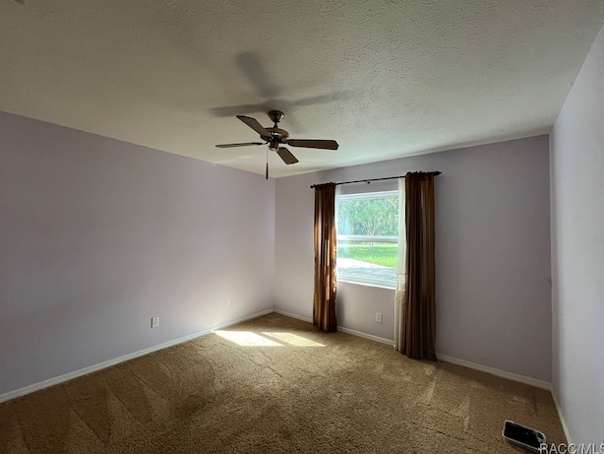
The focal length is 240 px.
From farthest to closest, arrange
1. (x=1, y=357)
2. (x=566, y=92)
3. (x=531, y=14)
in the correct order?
(x=1, y=357) > (x=566, y=92) > (x=531, y=14)

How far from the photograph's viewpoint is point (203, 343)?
3.25 meters

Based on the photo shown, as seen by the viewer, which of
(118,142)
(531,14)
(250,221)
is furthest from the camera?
(250,221)

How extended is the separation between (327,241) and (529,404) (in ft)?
8.56

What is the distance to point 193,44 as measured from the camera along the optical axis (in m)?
1.31

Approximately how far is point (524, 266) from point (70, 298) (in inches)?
179

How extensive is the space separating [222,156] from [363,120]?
1957mm

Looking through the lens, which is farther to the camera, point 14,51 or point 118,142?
point 118,142

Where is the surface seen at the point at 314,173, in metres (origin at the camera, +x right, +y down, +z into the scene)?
(0.21, -0.88, 4.05)

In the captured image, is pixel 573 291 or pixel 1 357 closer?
pixel 573 291

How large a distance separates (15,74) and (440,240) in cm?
390

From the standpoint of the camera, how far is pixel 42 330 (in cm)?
232

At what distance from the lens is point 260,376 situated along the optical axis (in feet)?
8.26

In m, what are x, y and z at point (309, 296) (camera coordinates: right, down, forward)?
(0.13, 1.17, 4.10)

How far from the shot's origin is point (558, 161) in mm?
2006

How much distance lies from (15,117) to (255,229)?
9.44ft

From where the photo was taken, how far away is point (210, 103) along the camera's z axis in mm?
1922

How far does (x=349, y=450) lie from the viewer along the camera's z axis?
167 cm

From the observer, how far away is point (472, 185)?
2.72 metres

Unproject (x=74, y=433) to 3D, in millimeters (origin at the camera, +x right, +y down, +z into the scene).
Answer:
(-1646, 1495, 1807)

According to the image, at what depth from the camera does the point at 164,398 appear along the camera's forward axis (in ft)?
7.19

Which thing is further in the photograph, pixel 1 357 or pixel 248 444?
pixel 1 357

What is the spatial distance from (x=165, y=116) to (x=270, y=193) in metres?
2.46
